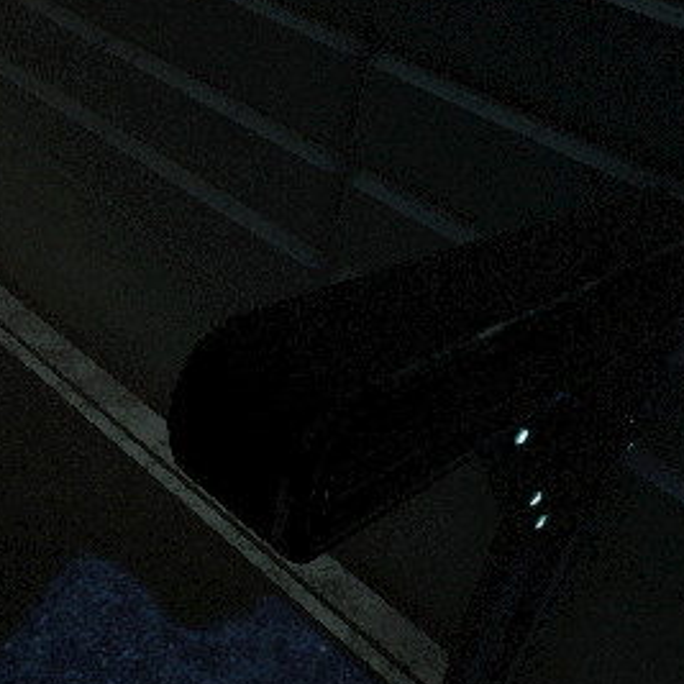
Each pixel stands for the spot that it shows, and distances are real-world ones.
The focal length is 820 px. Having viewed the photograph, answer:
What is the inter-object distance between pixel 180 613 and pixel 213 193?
4.07m

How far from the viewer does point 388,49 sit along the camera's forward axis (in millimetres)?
6615

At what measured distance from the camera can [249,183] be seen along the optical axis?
7.86 meters

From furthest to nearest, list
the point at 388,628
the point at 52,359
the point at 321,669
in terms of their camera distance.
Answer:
the point at 52,359 → the point at 388,628 → the point at 321,669

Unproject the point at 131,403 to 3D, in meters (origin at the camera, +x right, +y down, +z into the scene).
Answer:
(-2.52, 0.81, 10.41)

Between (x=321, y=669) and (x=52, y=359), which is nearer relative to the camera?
(x=321, y=669)

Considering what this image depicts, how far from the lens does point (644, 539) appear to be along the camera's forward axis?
19.2ft

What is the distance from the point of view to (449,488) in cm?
741

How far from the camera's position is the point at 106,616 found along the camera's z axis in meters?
7.64

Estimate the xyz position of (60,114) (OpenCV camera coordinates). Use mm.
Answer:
(-3042, -2463, 9750)

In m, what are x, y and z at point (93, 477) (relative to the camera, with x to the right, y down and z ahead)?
(-2.65, 1.52, 9.19)

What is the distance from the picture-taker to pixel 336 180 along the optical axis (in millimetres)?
7200

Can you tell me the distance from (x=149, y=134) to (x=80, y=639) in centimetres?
490

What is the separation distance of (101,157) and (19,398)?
300 cm

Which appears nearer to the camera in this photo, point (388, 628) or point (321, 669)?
point (321, 669)

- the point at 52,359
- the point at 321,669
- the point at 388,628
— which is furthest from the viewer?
the point at 52,359

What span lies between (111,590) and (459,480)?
3.49 meters

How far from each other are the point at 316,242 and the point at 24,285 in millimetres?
6186

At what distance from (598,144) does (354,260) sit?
7.80 ft

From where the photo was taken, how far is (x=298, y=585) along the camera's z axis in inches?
326

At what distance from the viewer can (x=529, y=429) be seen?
4.56m

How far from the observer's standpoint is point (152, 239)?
959 cm
